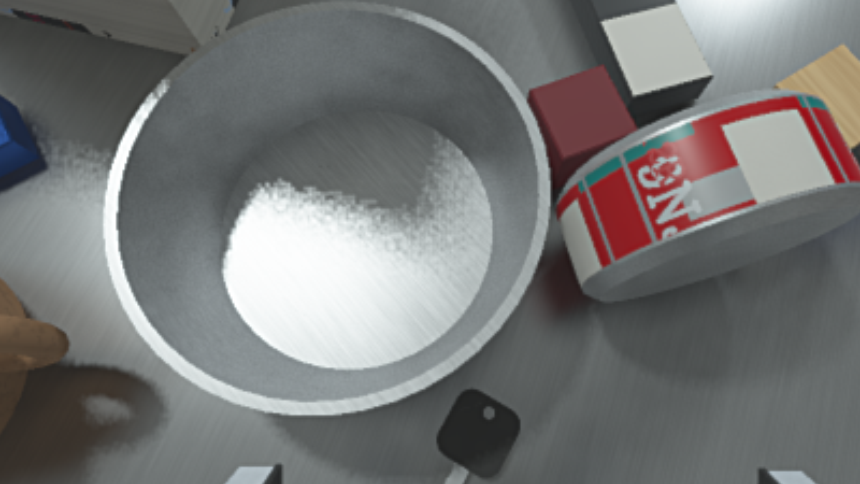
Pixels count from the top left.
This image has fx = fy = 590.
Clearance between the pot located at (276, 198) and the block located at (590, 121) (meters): 0.014
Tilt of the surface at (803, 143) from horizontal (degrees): 15
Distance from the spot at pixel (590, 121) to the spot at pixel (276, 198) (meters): 0.118
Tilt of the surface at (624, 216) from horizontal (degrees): 52
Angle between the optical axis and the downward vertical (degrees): 17
